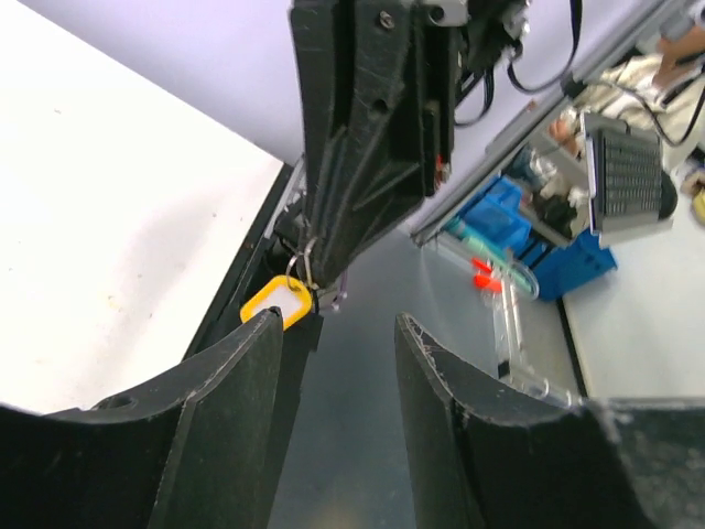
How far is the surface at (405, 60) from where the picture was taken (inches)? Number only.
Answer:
7
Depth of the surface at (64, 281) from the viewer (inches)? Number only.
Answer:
19
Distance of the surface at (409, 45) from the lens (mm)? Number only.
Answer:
174
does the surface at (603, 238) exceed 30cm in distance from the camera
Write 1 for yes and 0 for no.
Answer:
1
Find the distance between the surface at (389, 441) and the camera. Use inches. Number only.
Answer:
24
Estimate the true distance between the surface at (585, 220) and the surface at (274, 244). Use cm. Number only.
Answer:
127
